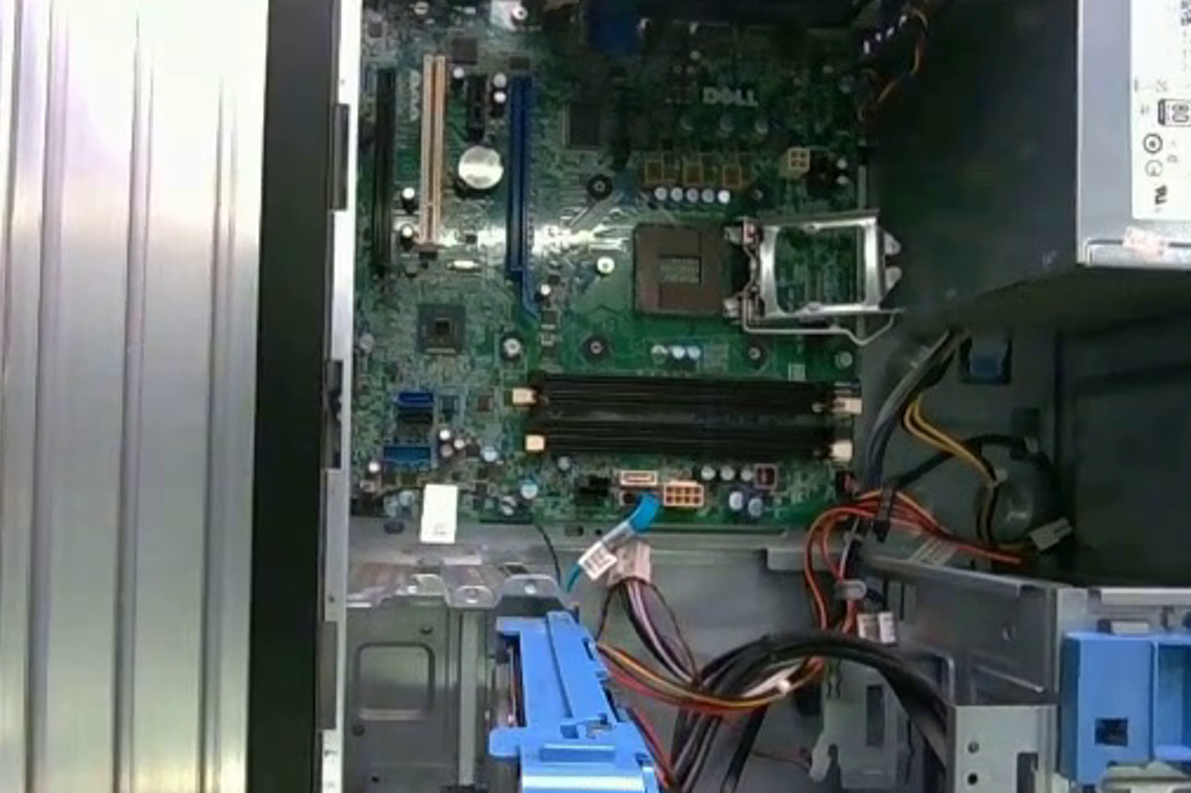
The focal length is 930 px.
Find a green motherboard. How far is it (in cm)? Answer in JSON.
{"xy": [563, 198], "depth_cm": 43.2}
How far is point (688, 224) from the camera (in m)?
0.435
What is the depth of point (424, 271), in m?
0.426
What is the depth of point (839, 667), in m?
0.394
